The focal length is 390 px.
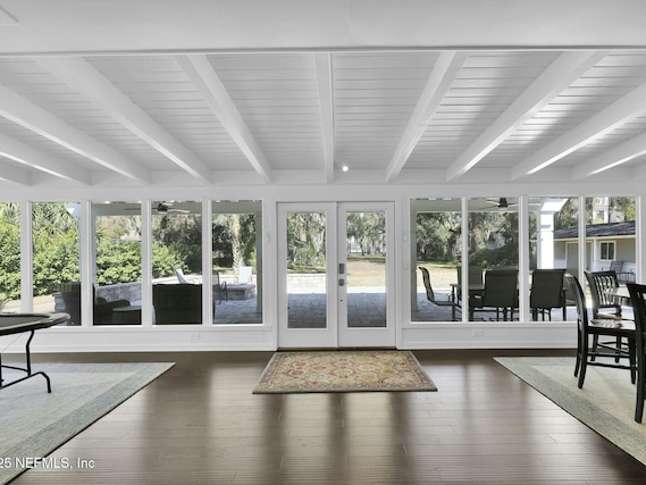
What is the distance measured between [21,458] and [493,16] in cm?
378

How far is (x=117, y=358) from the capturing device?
16.8 feet

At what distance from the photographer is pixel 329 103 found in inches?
104

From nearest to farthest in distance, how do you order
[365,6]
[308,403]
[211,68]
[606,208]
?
[365,6]
[211,68]
[308,403]
[606,208]

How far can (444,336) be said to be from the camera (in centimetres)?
540

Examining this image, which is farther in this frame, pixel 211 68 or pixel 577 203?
pixel 577 203

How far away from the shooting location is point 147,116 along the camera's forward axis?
3222 mm

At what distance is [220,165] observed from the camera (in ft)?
16.7

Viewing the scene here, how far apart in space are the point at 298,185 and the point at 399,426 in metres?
3.45

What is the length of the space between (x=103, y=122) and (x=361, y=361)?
3.71 m

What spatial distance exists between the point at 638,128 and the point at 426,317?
3.25m

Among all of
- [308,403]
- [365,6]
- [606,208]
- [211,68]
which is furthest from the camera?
[606,208]

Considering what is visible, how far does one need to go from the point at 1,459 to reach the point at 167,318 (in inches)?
115

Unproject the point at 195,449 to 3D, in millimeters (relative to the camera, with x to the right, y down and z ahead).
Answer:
(-893, 1454, 2740)

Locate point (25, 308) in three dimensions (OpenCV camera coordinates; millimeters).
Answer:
(-4193, 929, 5558)

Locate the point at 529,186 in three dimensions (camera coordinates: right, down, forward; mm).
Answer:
(2930, -788, 5400)

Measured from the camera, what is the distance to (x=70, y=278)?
5.59 meters

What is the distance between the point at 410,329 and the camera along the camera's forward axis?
5.41 meters

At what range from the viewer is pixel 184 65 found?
6.93 ft

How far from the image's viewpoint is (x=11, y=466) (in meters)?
2.57

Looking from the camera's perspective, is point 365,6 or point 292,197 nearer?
point 365,6

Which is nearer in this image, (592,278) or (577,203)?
(592,278)

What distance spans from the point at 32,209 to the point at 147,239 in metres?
1.66
